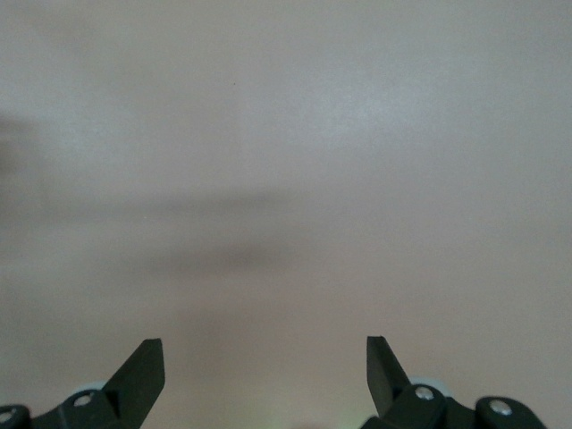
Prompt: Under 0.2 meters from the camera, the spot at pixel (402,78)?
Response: No

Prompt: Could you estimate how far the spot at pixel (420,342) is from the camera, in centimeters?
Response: 63 centimeters

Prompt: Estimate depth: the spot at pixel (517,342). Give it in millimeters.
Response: 624 millimeters

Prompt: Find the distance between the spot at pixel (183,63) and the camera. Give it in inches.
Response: 22 inches

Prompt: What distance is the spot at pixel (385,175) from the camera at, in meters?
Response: 0.58 meters

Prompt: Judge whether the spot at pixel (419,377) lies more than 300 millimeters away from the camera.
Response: Yes

